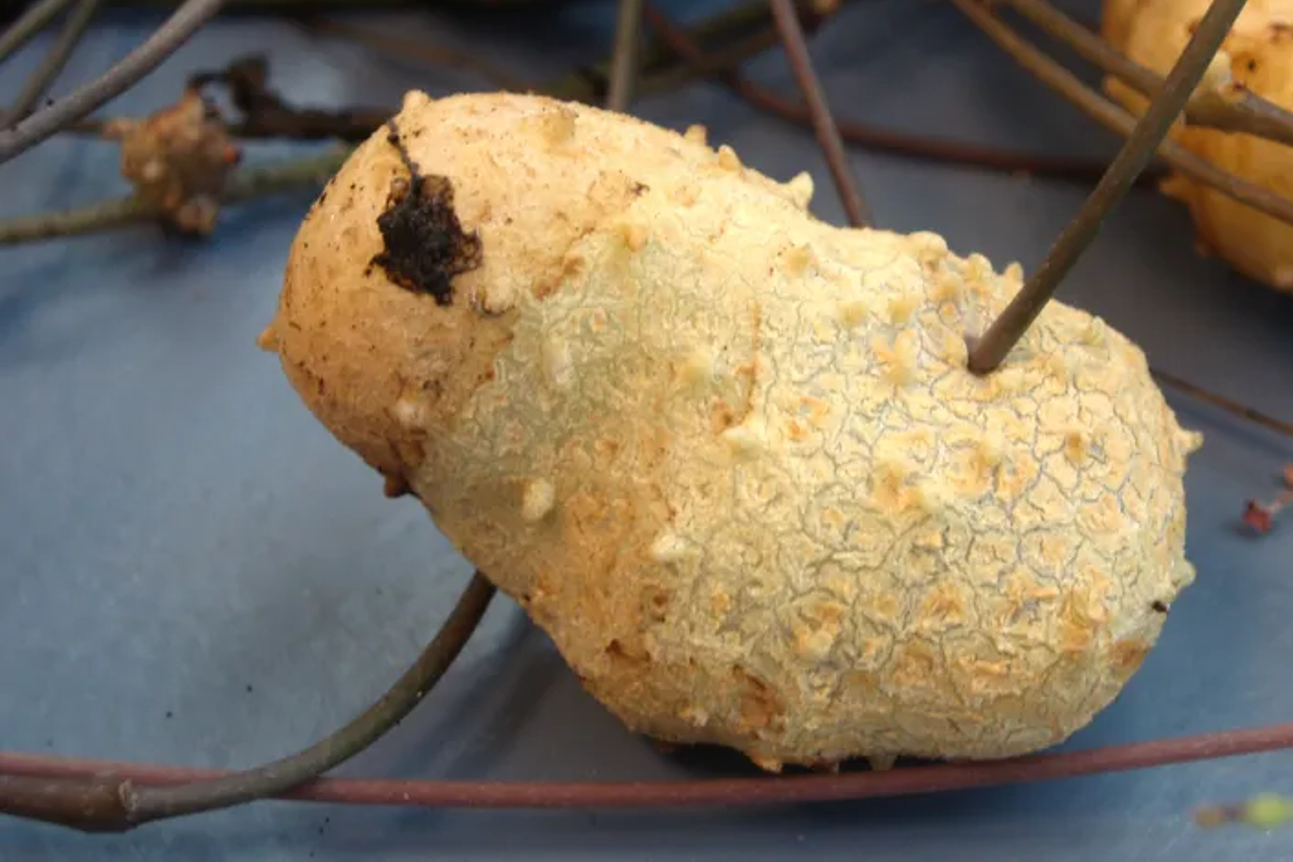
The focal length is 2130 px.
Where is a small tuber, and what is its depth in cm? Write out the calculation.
Pixel: (738, 439)
Edge pixels: (305, 226), (1149, 644)
Apparent size = √((1149 - 305)² + (644 - 226)²) = 942 px
Actual size ≈ 2.9 cm
Depth = focal length × actual size / apparent size = 2130 × 2.9 / 942 = 6.6 cm
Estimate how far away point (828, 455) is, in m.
0.065
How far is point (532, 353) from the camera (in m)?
0.065
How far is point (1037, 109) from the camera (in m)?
0.095
